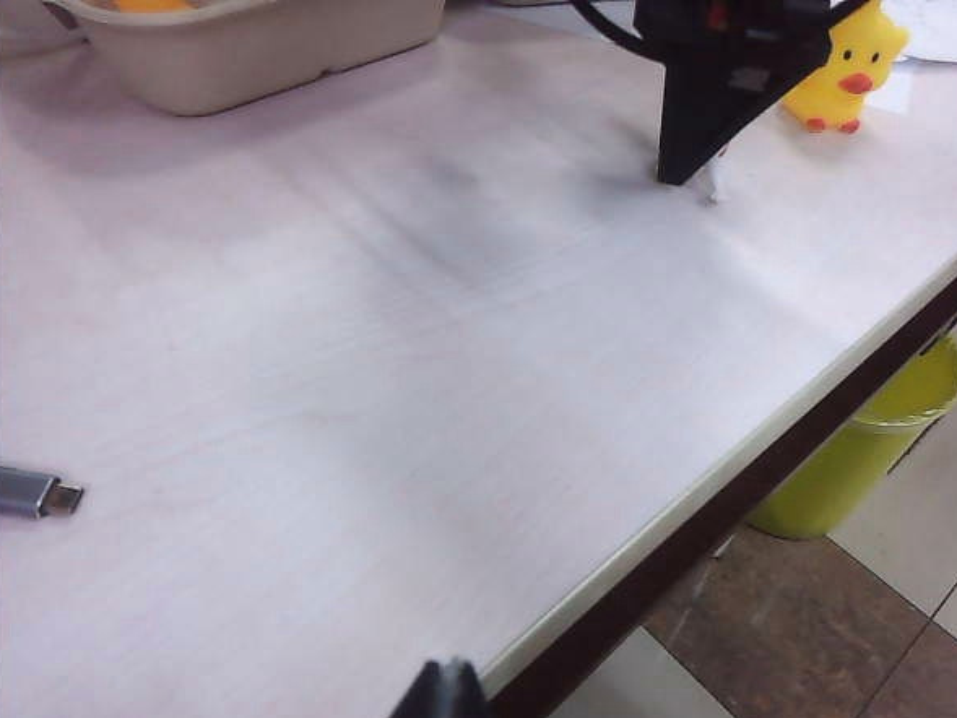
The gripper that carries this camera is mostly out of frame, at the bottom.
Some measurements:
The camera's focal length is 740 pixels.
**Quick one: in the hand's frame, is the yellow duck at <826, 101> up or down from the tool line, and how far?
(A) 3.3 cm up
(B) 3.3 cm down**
A

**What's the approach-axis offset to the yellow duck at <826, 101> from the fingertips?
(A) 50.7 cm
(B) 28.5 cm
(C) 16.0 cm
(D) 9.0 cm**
B

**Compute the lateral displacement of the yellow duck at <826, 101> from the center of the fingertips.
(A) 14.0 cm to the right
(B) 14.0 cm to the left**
A

